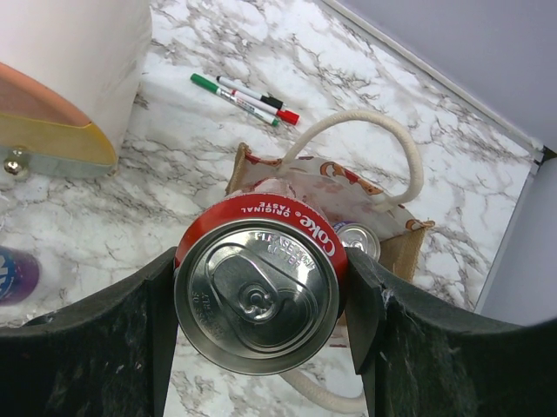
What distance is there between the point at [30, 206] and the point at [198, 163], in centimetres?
About 21.1 cm.
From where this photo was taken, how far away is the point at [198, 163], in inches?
About 18.5 in.
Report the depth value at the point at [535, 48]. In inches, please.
About 19.5 in.
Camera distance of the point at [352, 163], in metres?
About 0.517 m.
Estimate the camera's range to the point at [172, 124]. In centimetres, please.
About 47.7 cm.
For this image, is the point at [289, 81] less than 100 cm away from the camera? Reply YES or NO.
YES.
